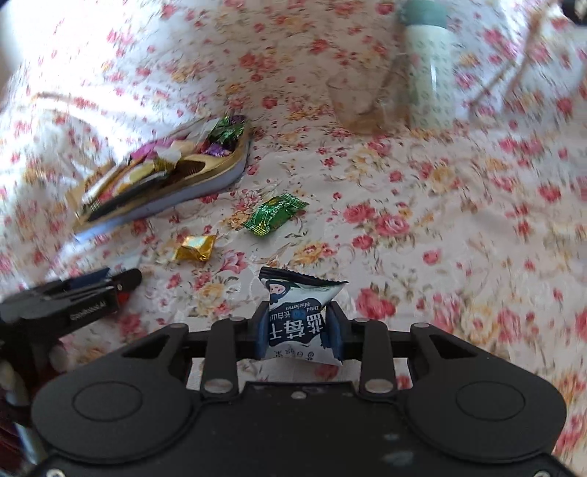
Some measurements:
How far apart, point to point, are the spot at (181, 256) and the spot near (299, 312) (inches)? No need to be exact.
6
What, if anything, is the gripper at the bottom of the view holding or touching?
The gripper has a small dark blue and silver wrapped item between its fingers.
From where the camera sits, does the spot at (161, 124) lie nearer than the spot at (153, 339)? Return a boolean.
false
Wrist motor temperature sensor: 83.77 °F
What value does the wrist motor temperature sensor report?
The wrist motor temperature sensor reports 83.77 °F.
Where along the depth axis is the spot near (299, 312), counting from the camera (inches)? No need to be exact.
5
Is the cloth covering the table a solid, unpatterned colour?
No, it is not.
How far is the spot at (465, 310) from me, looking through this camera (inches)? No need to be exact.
6
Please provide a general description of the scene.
A black gripper is positioned over a table covered with a floral cloth, with several small shiny wrapped items in view. A tray holding more colourful wrapped items is at the upper left, while a clear cup and a bottle-like container stand in the background. Part of another black device is visible at the left edge.
